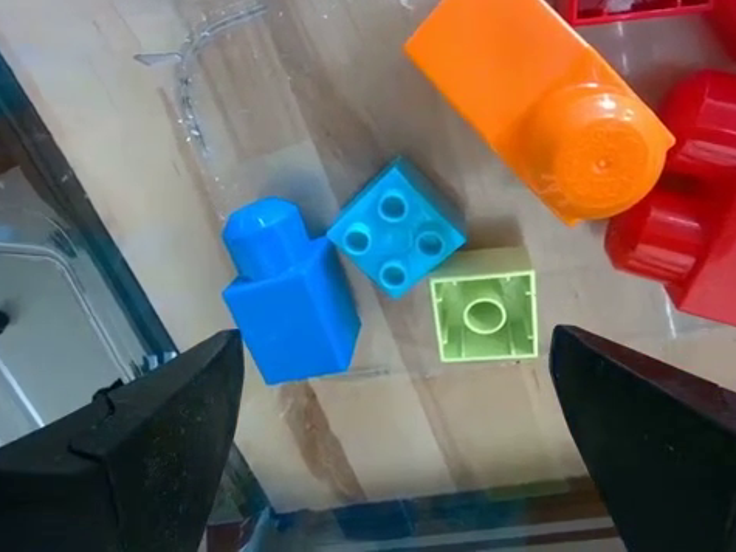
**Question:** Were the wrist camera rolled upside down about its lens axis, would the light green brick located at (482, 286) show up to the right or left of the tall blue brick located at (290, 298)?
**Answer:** left

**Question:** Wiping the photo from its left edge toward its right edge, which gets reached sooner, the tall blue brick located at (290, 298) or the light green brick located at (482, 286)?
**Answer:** the tall blue brick

